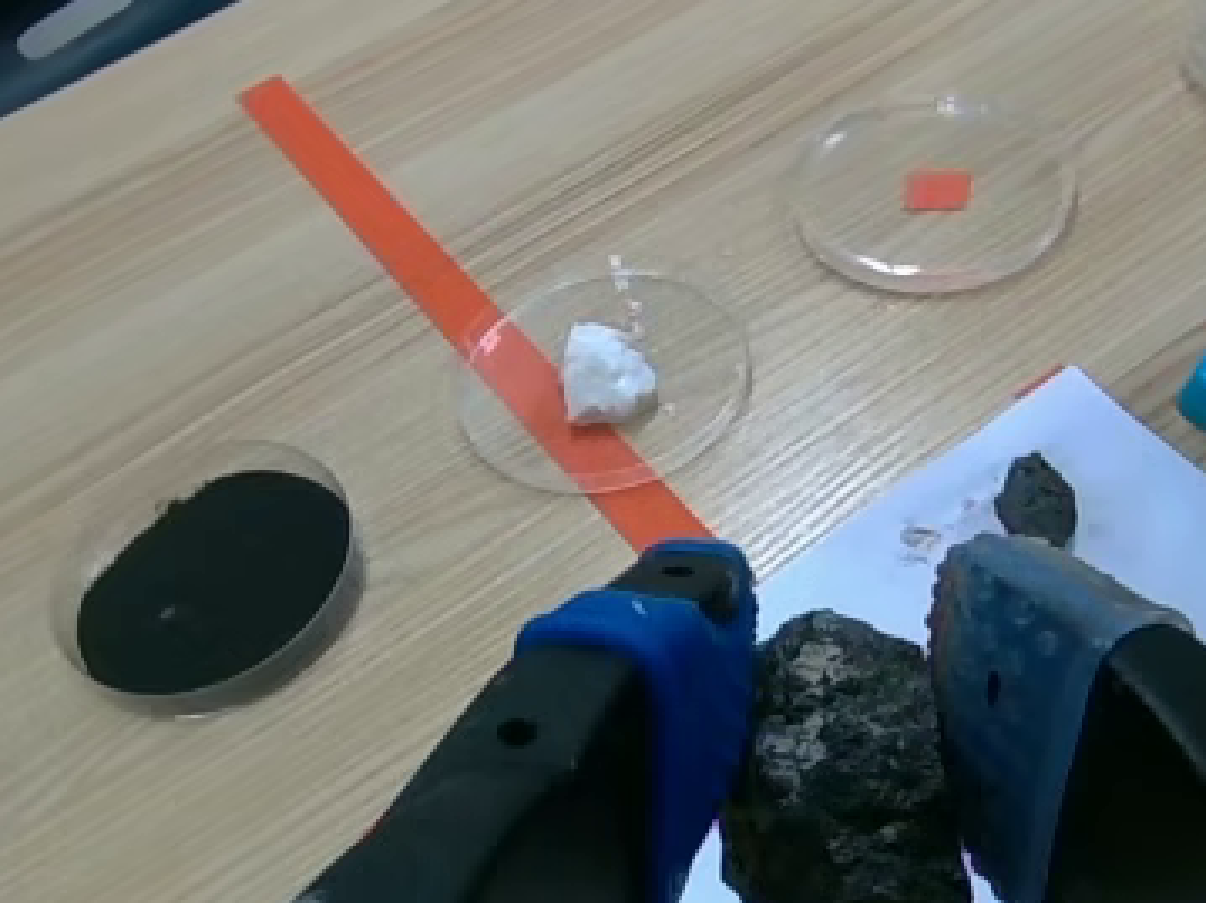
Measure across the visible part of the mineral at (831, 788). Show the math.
Real size ≈ 2.2 cm
Edges: (734, 788), (949, 788)
Size in the image = 949 - 734 = 215 px
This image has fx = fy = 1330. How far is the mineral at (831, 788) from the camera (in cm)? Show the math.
Depth = focal length × real size / size in the image = 1330 × 2.2 / 215 = 13.6 cm
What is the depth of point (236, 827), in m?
0.339
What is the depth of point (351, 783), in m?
0.342
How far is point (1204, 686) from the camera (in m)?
0.105
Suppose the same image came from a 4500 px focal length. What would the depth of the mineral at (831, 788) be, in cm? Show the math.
Depth = focal length × real size / size in the image = 4500 × 2.2 / 215 = 46.0 cm
